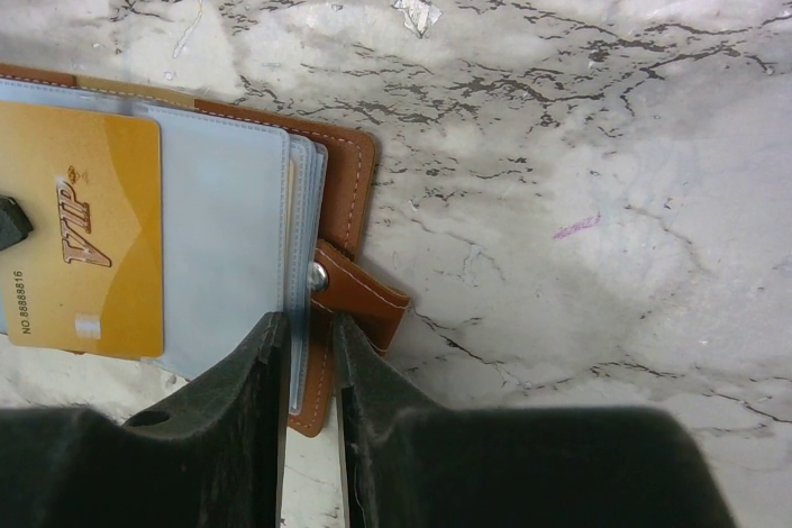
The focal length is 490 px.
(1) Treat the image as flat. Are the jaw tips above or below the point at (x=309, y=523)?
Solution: above
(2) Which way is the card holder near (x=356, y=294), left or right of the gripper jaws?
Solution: right
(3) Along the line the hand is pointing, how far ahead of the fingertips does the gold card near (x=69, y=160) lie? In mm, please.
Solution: 37 mm
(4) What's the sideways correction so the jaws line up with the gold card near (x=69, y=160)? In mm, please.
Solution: 73 mm left
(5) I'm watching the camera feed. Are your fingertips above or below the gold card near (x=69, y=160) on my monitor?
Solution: below
